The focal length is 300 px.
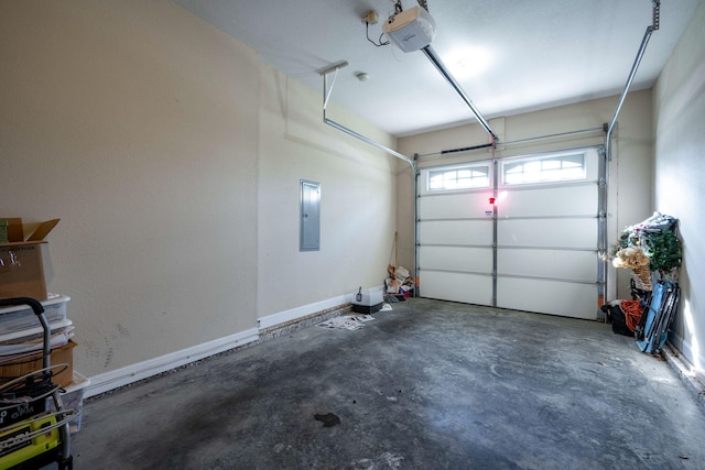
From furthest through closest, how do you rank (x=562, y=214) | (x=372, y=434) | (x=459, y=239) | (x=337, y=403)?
(x=459, y=239) > (x=562, y=214) > (x=337, y=403) > (x=372, y=434)

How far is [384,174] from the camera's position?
229 inches

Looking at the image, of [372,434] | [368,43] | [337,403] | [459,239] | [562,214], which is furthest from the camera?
[459,239]

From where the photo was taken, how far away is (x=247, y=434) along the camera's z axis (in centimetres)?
180

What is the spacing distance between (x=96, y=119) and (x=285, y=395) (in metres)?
2.47

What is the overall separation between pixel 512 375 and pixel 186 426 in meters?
2.53

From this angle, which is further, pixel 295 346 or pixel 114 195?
pixel 295 346

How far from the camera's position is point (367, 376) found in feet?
8.37

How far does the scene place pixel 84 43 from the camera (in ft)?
6.99

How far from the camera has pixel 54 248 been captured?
199 centimetres

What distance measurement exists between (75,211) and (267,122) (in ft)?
6.87

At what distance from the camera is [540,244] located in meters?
4.77

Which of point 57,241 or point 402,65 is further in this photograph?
point 402,65

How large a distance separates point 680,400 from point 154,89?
4.75m

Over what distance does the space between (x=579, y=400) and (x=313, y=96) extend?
434 cm

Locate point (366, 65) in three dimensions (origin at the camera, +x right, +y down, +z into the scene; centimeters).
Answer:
(16, -202, 356)

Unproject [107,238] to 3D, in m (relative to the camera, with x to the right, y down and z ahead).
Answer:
(-1.83, 0.02, 2.23)

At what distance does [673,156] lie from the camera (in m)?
3.10

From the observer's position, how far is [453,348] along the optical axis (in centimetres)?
324

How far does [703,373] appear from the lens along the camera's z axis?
2352mm

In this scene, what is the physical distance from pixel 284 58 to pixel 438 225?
3793 mm

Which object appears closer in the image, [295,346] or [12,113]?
[12,113]

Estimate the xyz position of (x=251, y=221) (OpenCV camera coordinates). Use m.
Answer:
(-1.10, -0.14, 3.27)
